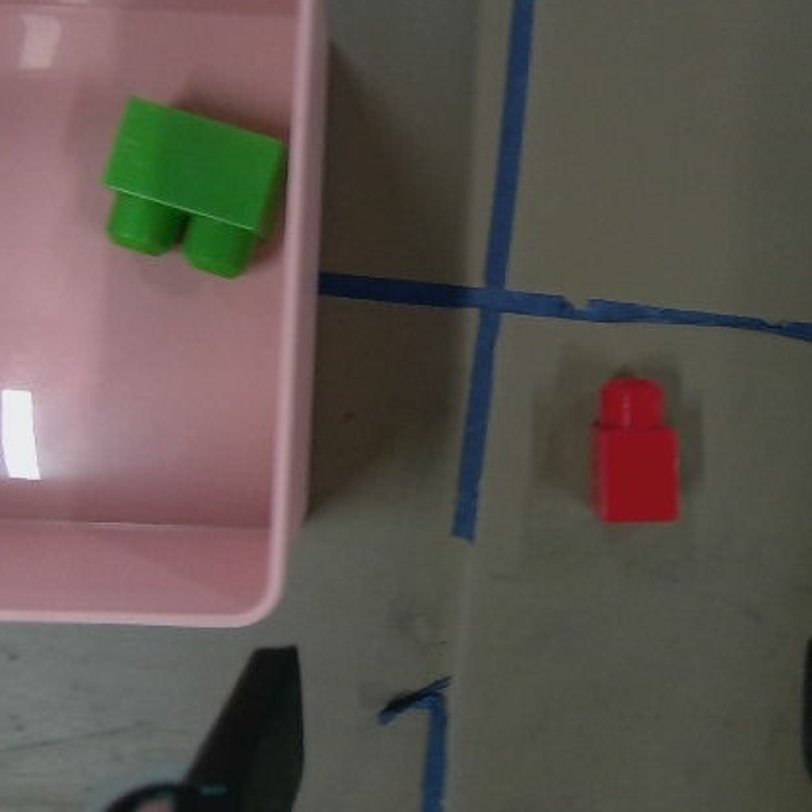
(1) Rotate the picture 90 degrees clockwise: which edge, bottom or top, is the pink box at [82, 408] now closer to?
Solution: top
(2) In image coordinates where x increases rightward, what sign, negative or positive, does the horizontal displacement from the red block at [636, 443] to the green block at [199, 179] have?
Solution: negative
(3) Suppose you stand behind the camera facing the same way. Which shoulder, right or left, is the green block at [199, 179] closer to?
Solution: left
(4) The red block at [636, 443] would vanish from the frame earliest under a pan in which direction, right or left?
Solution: left
